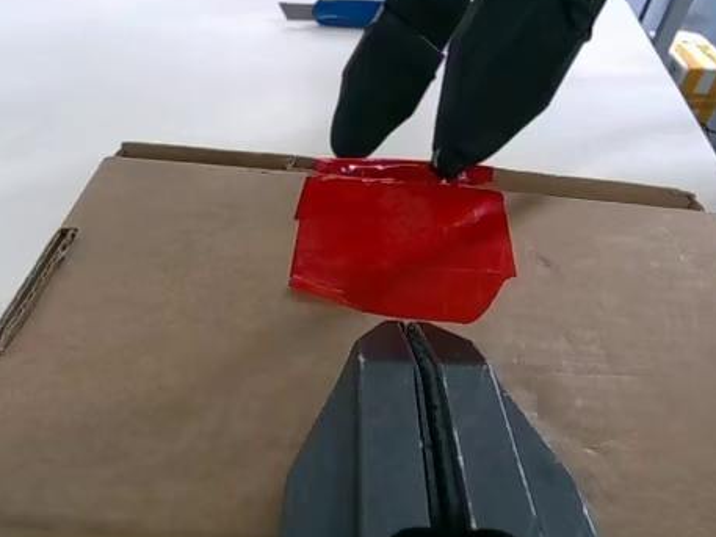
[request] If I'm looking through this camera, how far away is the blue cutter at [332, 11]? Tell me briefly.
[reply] Estimated at 32.8 cm.
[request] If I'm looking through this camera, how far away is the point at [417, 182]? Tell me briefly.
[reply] Estimated at 13.8 cm.
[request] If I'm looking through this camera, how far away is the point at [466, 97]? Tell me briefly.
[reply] Estimated at 13.9 cm.
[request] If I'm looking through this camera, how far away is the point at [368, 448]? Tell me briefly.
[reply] Estimated at 6.3 cm.
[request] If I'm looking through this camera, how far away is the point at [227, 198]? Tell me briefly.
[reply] Estimated at 13.3 cm.
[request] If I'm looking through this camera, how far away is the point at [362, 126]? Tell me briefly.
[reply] Estimated at 19.7 cm.
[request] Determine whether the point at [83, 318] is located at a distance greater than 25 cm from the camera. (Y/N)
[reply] N
